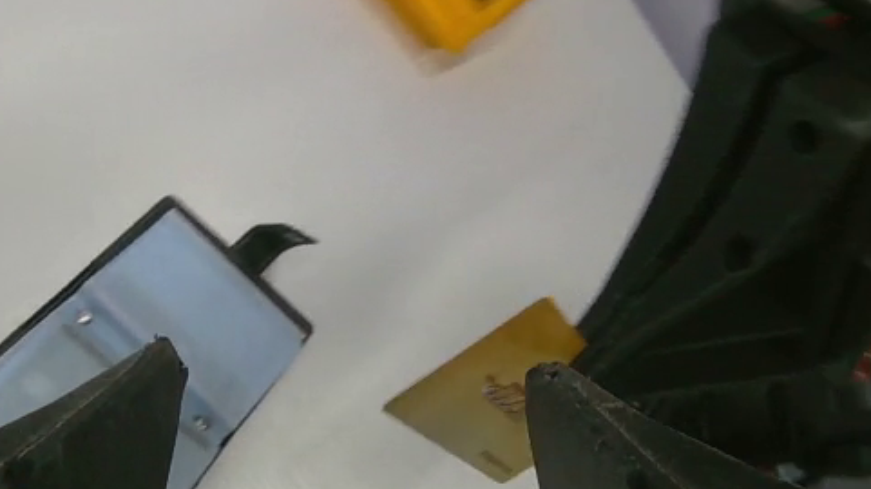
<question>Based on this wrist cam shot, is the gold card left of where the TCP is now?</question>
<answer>no</answer>
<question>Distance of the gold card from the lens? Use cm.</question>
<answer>20.9 centimeters</answer>
